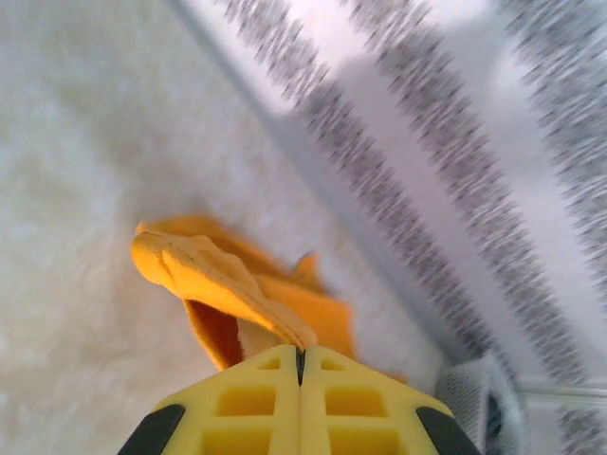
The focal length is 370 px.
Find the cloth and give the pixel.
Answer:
(223, 284)

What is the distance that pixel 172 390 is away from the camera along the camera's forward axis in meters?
0.34

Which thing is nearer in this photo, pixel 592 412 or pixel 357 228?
pixel 357 228

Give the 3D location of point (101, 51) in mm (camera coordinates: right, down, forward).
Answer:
(-192, -176, 362)

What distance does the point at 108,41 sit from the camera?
371 mm

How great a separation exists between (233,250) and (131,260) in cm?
12.1

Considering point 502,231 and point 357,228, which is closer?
point 502,231

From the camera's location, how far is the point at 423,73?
43.8 centimetres

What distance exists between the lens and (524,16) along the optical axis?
0.37 meters

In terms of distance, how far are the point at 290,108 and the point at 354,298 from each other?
1.011 feet

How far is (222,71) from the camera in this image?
0.48 metres

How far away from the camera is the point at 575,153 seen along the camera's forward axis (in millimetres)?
448

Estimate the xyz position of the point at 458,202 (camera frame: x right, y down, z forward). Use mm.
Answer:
(241, -42, 555)

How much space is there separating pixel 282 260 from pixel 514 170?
0.33m

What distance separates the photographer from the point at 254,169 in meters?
0.49

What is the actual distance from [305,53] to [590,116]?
33.5cm

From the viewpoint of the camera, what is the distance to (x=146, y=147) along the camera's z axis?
377 mm

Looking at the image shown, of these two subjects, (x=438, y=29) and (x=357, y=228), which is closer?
(x=438, y=29)
